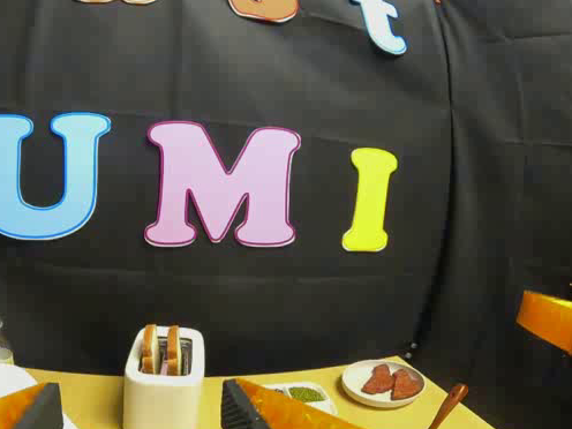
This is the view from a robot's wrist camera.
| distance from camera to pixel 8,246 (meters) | 0.606 |
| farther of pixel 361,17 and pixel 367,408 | pixel 361,17 |
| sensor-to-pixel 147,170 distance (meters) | 0.726 |
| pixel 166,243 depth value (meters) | 0.747 |
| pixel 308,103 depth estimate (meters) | 0.834 |
